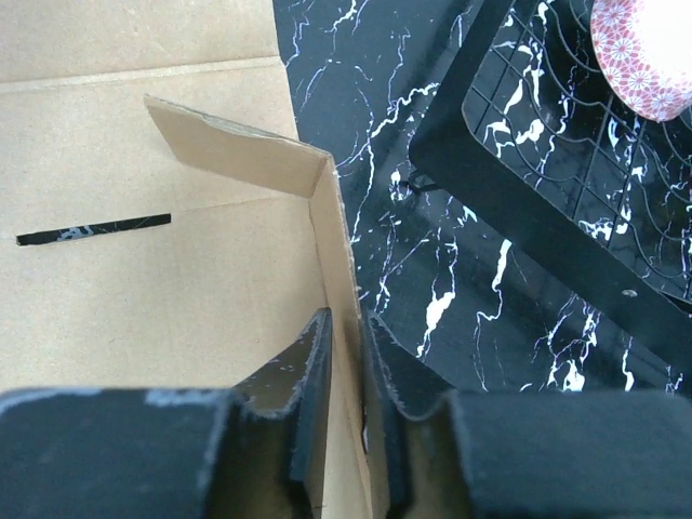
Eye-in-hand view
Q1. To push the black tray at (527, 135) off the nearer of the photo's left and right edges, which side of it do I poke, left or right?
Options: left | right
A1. left

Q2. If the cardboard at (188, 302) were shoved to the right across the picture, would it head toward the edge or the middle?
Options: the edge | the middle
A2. the middle

